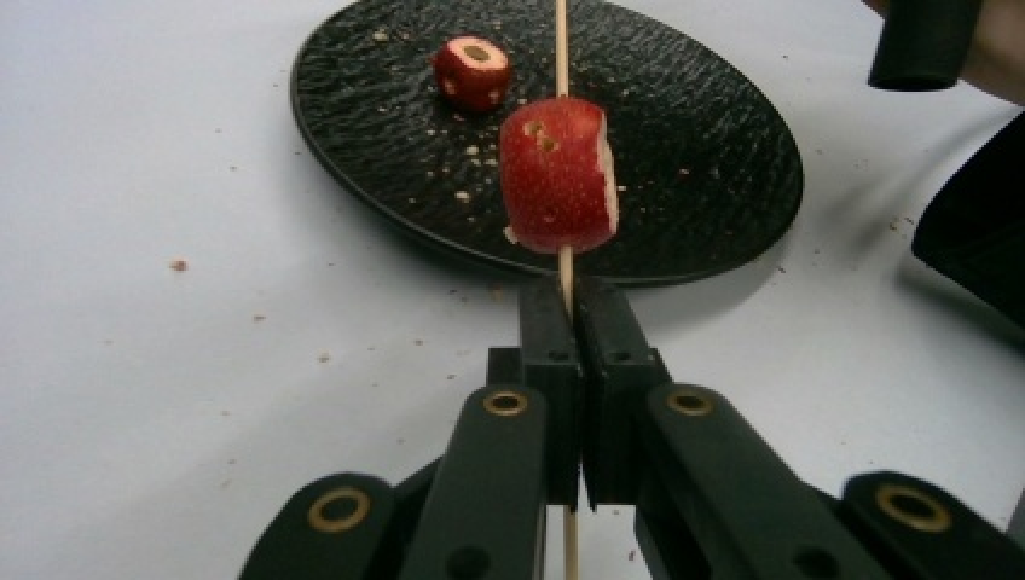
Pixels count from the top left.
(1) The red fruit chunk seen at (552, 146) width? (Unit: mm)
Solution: About 19 mm.
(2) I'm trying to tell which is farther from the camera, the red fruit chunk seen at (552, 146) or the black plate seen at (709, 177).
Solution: The black plate.
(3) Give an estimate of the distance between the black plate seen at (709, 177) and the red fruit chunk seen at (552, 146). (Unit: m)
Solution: About 0.156 m.
